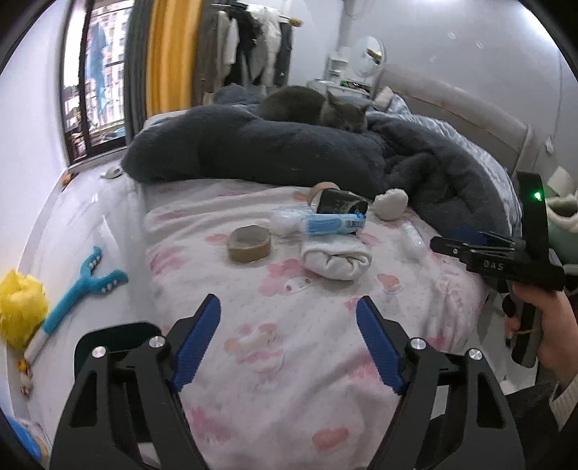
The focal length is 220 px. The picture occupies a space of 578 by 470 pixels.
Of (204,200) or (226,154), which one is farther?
(226,154)

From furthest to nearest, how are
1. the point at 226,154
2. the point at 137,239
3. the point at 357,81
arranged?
the point at 357,81 → the point at 137,239 → the point at 226,154

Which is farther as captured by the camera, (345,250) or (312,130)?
(312,130)

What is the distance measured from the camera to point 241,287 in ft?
0.717

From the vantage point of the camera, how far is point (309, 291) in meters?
0.221

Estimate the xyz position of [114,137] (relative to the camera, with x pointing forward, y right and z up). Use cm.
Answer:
(161.7, -181.4, 106.8)

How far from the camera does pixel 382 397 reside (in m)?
0.138

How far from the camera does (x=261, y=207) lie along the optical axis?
33.8cm

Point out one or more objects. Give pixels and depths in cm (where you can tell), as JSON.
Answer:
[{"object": "thick dark blanket", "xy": [289, 152], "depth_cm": 38.8}, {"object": "rolled white cloth", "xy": [336, 260], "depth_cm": 22.3}, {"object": "pink-patterned bed sheet", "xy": [289, 362], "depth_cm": 16.7}, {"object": "brown tape roll", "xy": [249, 242], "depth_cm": 24.7}, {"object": "black carton", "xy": [341, 204], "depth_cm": 30.8}, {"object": "blue toy", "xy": [80, 286]}]

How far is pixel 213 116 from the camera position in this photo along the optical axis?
34.0 centimetres

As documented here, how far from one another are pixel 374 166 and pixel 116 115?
336.6cm

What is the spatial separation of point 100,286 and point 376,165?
0.943 m

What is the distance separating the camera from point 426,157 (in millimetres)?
385

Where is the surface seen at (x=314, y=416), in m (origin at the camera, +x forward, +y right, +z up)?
(0.135, 0.022, -0.141)

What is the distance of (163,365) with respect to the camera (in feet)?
0.200

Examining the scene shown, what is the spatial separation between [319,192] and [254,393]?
0.277m

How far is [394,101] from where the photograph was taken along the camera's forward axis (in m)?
1.336

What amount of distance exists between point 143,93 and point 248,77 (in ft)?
3.111
